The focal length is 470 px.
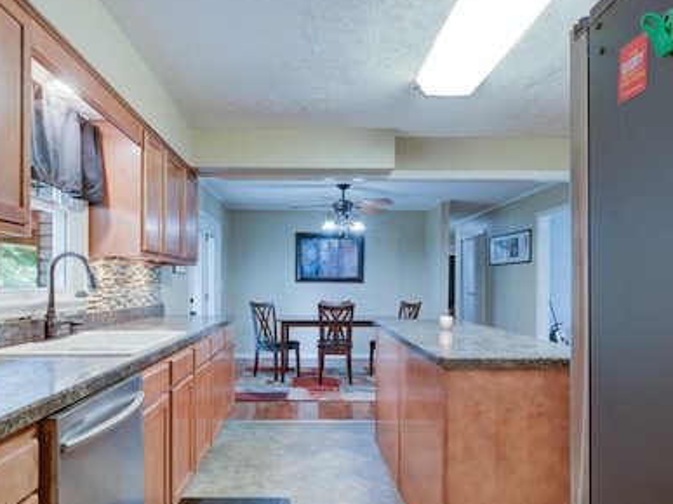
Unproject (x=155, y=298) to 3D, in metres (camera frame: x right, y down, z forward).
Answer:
(-1.38, 0.36, 3.51)

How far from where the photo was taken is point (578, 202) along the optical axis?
1.02 m

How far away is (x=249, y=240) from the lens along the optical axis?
728 centimetres

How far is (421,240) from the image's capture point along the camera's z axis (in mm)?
7628

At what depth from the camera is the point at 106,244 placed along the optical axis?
8.42 feet

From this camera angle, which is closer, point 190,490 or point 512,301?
point 190,490

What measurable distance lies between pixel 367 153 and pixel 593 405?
3062mm

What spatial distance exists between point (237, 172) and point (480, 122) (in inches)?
76.7

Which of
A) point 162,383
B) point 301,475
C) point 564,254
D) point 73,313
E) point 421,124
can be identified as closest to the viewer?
point 162,383

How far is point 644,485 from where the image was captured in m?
0.78

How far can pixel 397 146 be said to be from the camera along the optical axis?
415 cm

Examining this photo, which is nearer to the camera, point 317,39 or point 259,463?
point 317,39

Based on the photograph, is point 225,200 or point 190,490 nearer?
point 190,490

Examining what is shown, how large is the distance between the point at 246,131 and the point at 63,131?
1706 millimetres

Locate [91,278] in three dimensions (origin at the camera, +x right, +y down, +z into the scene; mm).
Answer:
(-1142, 129, 2135)

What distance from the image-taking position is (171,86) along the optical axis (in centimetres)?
297

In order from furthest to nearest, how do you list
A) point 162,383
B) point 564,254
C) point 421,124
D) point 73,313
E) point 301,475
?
1. point 564,254
2. point 421,124
3. point 301,475
4. point 73,313
5. point 162,383

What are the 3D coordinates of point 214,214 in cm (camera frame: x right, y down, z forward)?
(-161, -47, 618)

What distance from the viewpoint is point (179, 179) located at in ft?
11.2

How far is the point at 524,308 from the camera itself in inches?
243

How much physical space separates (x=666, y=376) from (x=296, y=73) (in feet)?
8.17

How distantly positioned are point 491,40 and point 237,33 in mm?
1199

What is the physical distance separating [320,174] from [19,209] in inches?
106
